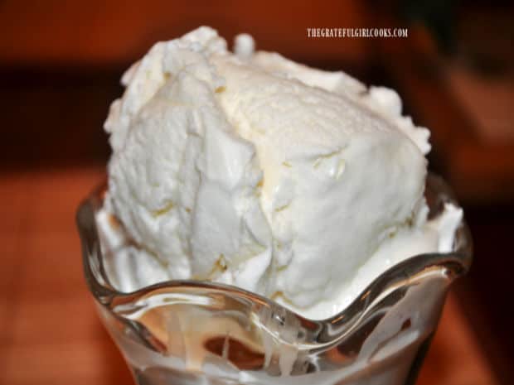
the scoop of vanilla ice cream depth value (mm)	213
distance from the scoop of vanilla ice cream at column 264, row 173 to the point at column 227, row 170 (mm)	10
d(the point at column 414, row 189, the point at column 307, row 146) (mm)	28
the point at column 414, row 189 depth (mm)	224
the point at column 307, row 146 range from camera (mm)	212
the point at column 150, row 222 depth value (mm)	220
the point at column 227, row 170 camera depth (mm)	206
